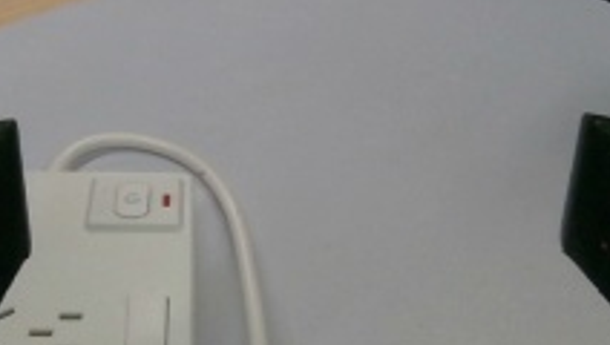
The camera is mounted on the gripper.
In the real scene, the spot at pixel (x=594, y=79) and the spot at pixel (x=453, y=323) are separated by twenty-two centimetres, point to point.
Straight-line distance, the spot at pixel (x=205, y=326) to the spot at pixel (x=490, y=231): fourteen centimetres.
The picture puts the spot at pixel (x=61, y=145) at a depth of thirty centimetres.
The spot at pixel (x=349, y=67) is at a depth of thirty-eight centimetres.
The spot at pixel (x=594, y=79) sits forty-one centimetres from the camera.
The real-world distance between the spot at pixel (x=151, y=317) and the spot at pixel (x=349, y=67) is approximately twenty-two centimetres.
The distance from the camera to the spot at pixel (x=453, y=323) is twenty-seven centimetres.
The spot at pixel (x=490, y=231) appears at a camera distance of thirty centimetres.
